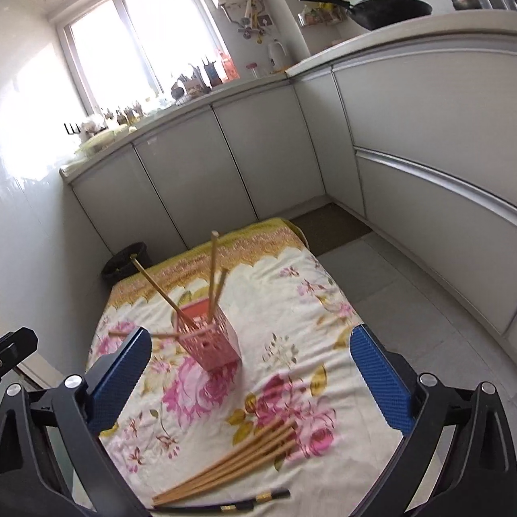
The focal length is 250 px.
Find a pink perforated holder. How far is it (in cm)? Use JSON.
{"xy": [212, 345], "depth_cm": 36.4}
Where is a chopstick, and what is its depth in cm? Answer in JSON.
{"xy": [187, 320], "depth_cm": 39.6}
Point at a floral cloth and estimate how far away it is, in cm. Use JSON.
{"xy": [290, 316], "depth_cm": 43.4}
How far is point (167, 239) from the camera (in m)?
1.242
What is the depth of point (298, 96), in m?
0.986
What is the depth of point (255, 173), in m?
1.165
